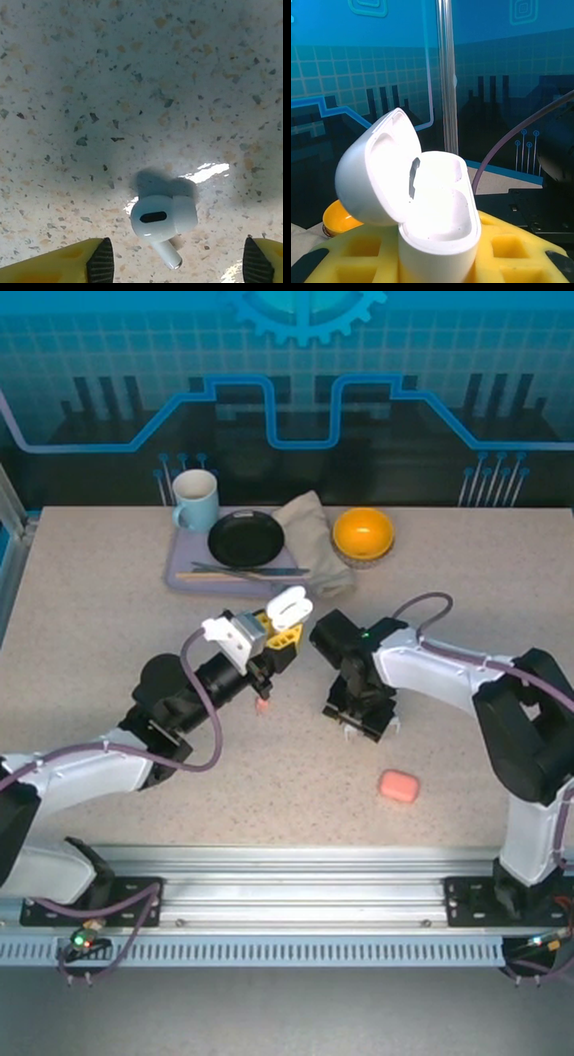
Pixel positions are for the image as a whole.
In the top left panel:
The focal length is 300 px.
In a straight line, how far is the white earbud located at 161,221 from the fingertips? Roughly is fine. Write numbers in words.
one centimetre
